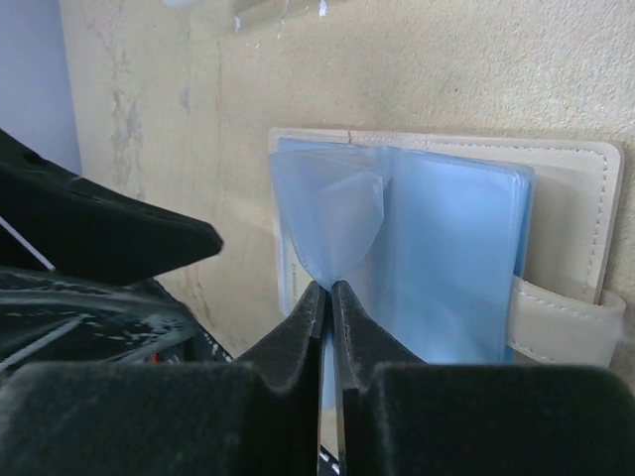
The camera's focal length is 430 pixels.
Input: Depth-wise, how much farther is the spot at pixel (45, 178) than the spot at pixel (288, 369), in mm?
Output: 97 mm
Input: Determine whether the spot at pixel (216, 148) or the spot at pixel (527, 126) is closer to the camera.
Output: The spot at pixel (527, 126)
Input: How far from the camera would you say the spot at pixel (350, 304) is, in mm?
Output: 115 mm
Input: How much extra depth does the spot at pixel (219, 287) have over the spot at pixel (277, 92), in mm?
Output: 97 mm
Input: What's the straight distance from the spot at pixel (288, 369) over to the spot at pixel (219, 287), in mm?
Output: 252 mm
